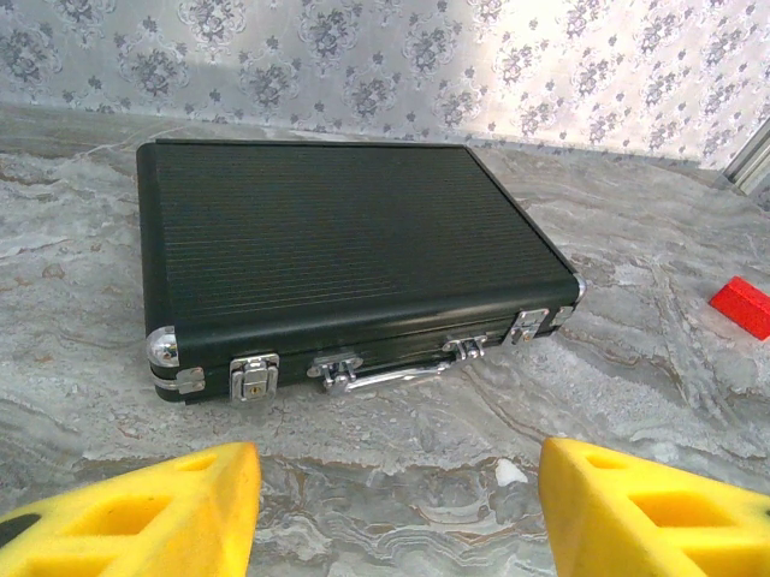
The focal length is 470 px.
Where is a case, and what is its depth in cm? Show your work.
Location: (338, 230)
Opposite edges: (142, 271), (575, 271)
Size in pixels = 575 − 142 = 433 px
Real size ≈ 29.5 cm
Distance from the camera = focal length × real size ÷ size in pixels = 470 × 29.5 ÷ 433 = 32.0 cm
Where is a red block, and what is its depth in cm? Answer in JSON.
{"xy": [742, 307], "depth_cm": 46.9}
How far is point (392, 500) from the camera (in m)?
0.277
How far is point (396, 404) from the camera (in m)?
0.322
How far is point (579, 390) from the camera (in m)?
0.369
